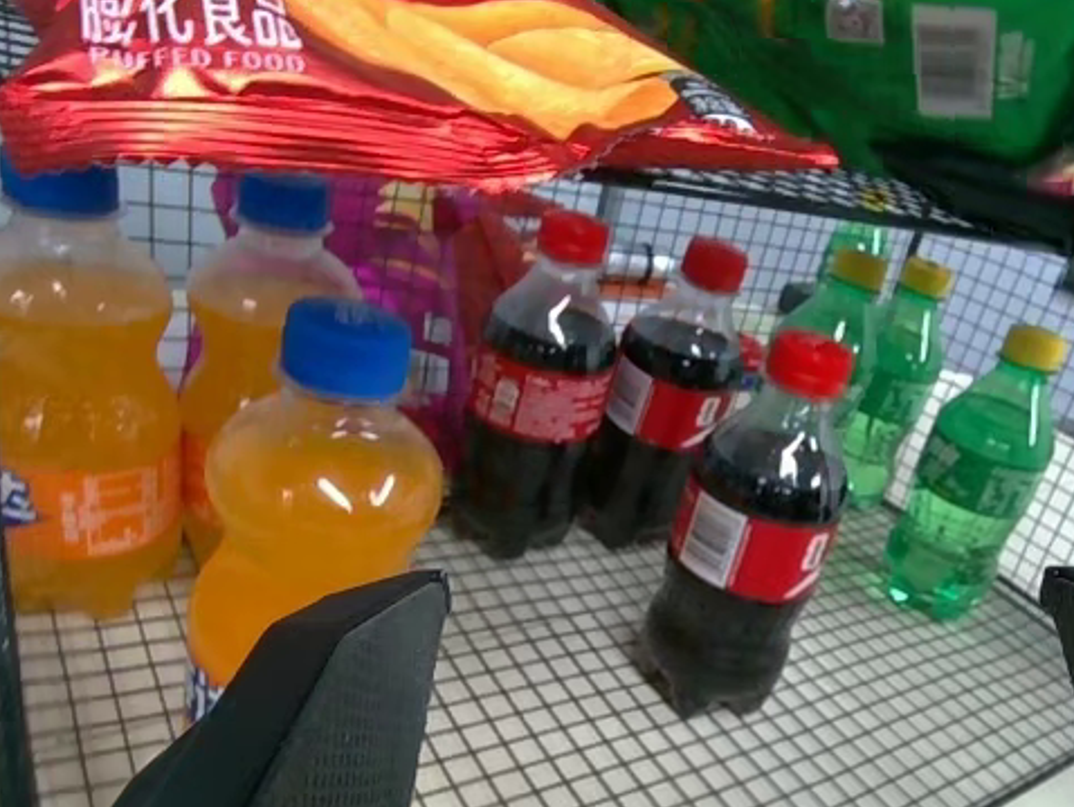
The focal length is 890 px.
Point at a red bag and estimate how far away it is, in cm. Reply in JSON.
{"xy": [374, 70], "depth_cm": 13.8}
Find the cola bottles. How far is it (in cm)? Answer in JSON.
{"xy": [733, 527], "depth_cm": 31.3}
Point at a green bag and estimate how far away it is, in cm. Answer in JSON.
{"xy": [917, 46], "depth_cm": 25.1}
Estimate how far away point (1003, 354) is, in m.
0.422
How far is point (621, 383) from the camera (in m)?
0.396
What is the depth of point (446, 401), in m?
0.428
